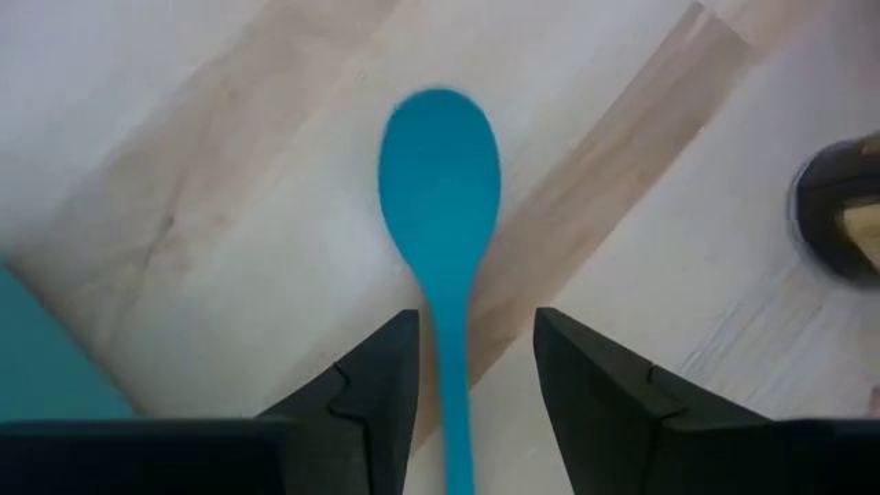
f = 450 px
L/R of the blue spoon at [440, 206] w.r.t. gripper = Left.
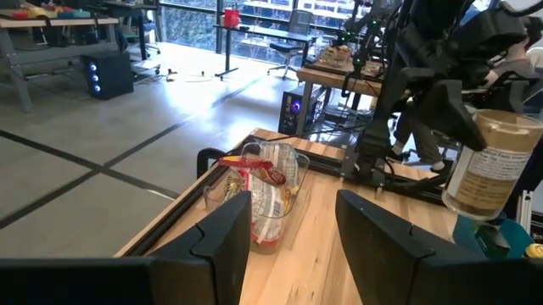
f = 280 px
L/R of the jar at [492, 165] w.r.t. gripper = Right.
